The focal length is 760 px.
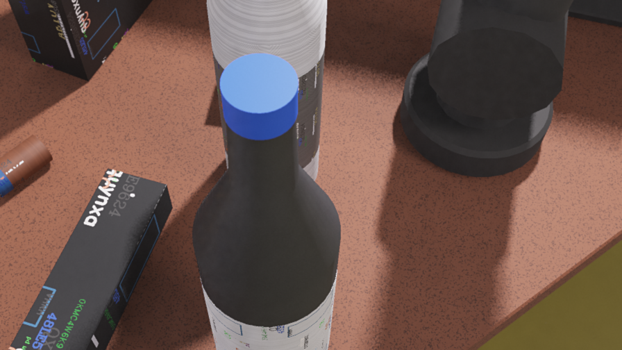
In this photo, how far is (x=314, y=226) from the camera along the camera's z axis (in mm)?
358

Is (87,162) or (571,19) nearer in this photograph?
(87,162)

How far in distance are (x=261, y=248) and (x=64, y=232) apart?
0.980 feet

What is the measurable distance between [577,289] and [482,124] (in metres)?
0.849

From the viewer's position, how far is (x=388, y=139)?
65.1 cm

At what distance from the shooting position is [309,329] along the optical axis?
418 millimetres

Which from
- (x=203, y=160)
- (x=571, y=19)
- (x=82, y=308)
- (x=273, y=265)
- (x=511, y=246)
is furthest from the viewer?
(x=571, y=19)

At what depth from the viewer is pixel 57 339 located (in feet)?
1.662

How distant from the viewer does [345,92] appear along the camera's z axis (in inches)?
26.71

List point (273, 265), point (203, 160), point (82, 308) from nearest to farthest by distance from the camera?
1. point (273, 265)
2. point (82, 308)
3. point (203, 160)

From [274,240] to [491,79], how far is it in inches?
10.42

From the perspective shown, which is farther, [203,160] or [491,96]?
[203,160]

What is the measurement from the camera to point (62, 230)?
59.4 centimetres

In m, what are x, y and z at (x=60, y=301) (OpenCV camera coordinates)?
(-0.173, 0.087, 0.522)

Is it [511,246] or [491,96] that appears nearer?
[491,96]

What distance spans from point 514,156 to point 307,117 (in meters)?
0.185

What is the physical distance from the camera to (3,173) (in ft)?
1.948

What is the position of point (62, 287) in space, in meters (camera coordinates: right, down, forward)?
(-0.173, 0.078, 0.528)

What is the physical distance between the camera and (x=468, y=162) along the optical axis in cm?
61.1

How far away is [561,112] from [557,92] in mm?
143

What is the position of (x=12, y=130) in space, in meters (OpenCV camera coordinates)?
(-0.256, -0.038, 0.647)

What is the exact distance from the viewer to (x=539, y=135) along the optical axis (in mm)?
615

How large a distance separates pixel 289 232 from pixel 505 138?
317 millimetres
